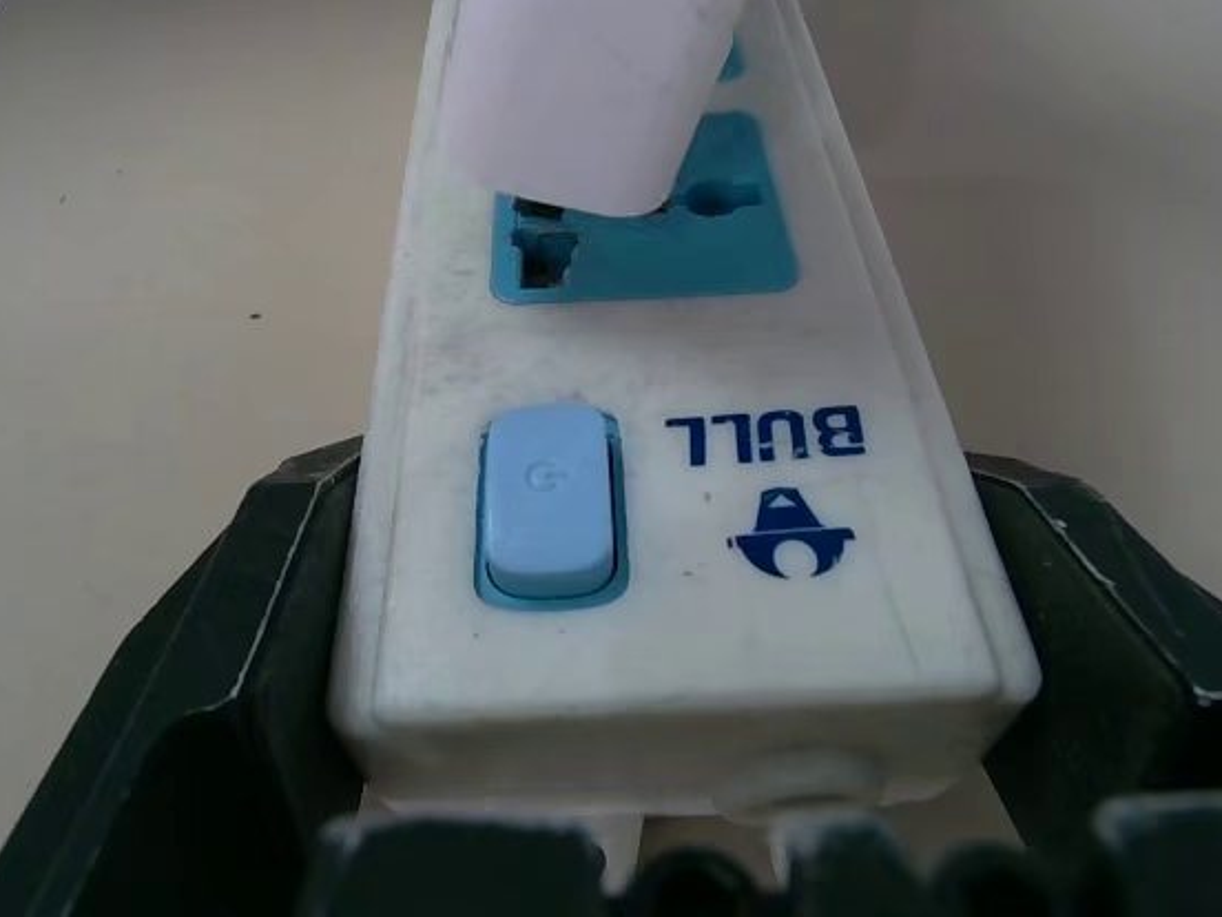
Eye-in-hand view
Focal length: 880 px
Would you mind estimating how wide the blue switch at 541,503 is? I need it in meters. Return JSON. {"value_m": 0.012}
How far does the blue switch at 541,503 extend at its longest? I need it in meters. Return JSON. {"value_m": 0.018}
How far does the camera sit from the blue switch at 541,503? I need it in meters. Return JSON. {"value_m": 0.072}
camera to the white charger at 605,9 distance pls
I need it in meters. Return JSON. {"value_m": 0.067}
